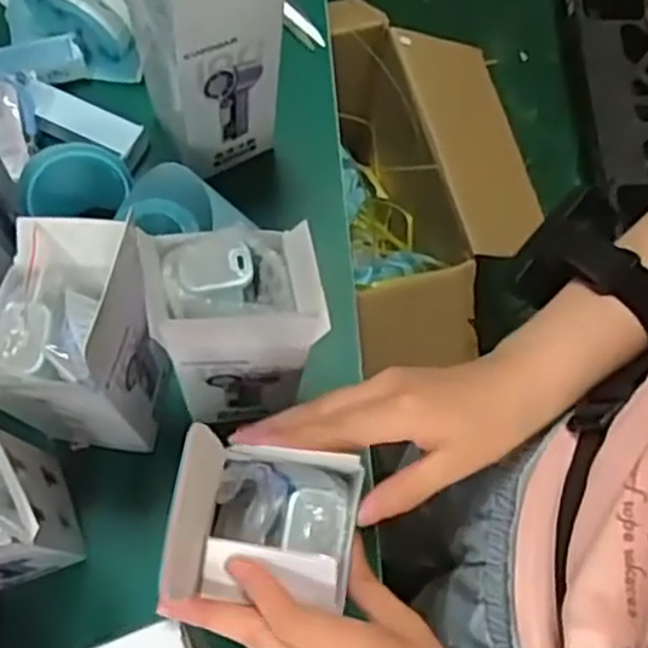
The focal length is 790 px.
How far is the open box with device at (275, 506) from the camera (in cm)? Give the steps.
Endpoints: (169, 510), (352, 539)
Actual size ≈ 9.4 cm
Apparent size = √((352 − 169)² + (539 − 510)²) = 185 px
Distance from the camera = focal length × actual size / apparent size = 790 × 9.4 / 185 = 40.1 cm
